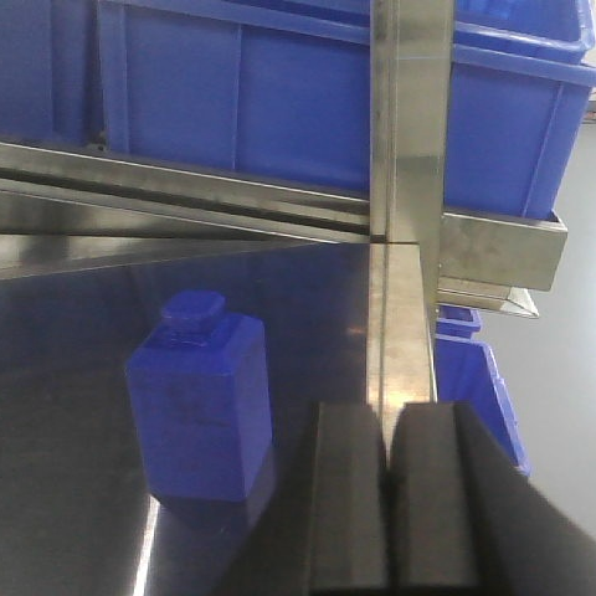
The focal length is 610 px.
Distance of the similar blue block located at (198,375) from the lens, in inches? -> 9.8 inches
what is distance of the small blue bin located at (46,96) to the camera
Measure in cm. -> 61.3 centimeters
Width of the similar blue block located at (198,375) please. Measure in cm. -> 5.8 centimeters
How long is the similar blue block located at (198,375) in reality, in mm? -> 93 millimeters
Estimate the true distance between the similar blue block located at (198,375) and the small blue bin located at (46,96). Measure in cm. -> 49.9 centimeters
